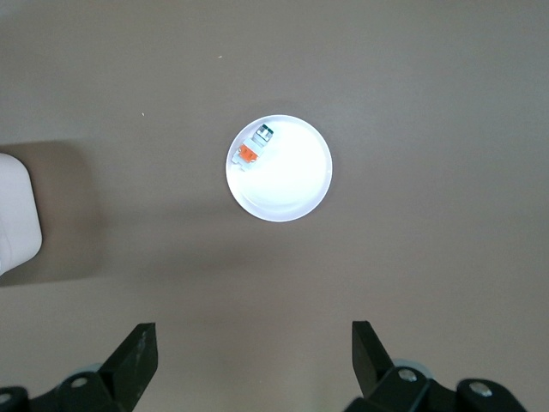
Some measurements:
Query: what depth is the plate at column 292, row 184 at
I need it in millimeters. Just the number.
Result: 595
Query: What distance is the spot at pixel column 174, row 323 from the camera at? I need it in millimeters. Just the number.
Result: 634
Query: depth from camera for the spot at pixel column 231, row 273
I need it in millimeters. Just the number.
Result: 620
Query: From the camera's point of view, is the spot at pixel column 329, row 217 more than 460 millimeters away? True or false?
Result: true
